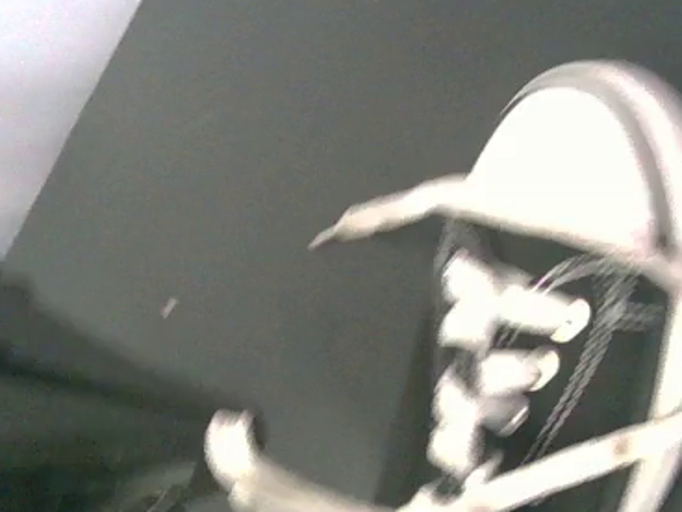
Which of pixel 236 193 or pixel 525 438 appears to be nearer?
pixel 525 438

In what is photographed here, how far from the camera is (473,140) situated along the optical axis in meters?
0.28

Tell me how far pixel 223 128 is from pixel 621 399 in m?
0.30

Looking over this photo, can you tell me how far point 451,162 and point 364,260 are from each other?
0.181 feet

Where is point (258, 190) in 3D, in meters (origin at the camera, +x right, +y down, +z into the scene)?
(-0.041, -0.033, 0.378)

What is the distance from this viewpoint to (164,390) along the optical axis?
18.4cm

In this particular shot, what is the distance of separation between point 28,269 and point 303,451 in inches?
14.05

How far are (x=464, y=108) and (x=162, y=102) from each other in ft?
0.86

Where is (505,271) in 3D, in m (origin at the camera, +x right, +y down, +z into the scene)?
(0.047, 0.005, 0.205)

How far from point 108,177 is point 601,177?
39.6cm

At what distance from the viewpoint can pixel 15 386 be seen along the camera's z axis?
17.5cm

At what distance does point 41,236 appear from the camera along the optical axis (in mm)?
573

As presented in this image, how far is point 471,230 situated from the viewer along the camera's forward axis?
217mm

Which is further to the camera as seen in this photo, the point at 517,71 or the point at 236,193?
the point at 236,193

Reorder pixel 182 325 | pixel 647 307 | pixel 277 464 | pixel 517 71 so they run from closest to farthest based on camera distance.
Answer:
pixel 647 307
pixel 517 71
pixel 277 464
pixel 182 325

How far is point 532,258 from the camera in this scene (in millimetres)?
201

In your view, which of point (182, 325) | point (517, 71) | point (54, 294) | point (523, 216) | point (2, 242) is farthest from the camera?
point (2, 242)

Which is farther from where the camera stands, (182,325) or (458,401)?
(182,325)

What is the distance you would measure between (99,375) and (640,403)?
0.14m

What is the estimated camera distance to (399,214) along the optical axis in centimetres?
29.6

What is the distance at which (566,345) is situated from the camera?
19.2 cm

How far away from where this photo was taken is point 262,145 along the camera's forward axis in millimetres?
389

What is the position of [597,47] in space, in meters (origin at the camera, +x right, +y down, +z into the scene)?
(0.092, -0.074, 0.252)
